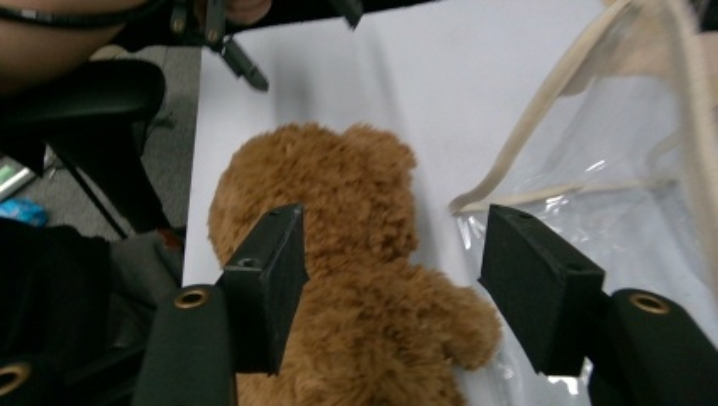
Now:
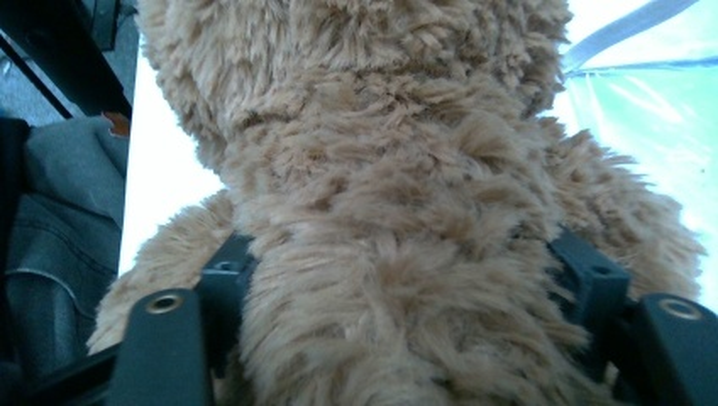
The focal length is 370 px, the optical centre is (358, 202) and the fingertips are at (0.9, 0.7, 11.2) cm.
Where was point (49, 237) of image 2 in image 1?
[129, 322]
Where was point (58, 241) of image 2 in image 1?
[134, 325]
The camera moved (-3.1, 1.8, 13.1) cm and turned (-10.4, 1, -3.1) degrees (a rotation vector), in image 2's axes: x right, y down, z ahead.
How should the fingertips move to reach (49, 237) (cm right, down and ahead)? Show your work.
Same point in image 1: (129, 322)
Lens distortion: small
Corrected for the turn = (129, 322) rotated by (10.4, -1, 3.1) degrees = (125, 240)
Disparity in x = 125 - 49 = 76 px
Pixels from centre = 125 - 358 = -233 px
Depth = (focal length * move right - pixels from centre * move ahead) / disparity = (370 * (-3.1) - (-233) * 13.1) / 76 = (-1147 - (-3052.3)) / 76 = 1905.3 / 76 = 25.1 cm
Right of the camera ~ -21.2 cm
Down from the camera ~ 2.4 cm
Offset = (right, down, depth) - fingertips = (-21.2, 2.4, 25.1) - (0.9, 0.7, 11.2) = (-22.1, 1.7, 13.9) cm
If I closed now, would that point be between the fingertips? no
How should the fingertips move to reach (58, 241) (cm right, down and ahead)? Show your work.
Same point in image 1: (134, 325)
Lens distortion: small
Corrected for the turn = (134, 325) rotated by (10.4, -1, 3.1) degrees = (130, 243)
Disparity in x = 130 - 58 = 72 px
Pixels from centre = 130 - 358 = -228 px
Depth = (focal length * move right - pixels from centre * move ahead) / disparity = (370 * (-3.1) - (-228) * 13.1) / 72 = (-1147 - (-2986.8)) / 72 = 1839.8 / 72 = 25.6 cm
Right of the camera ~ -21.0 cm
Down from the camera ~ 2.7 cm
Offset = (right, down, depth) - fingertips = (-21.0, 2.7, 25.6) - (0.9, 0.7, 11.2) = (-21.9, 2.0, 14.4) cm
If I closed now, would that point be between the fingertips? no
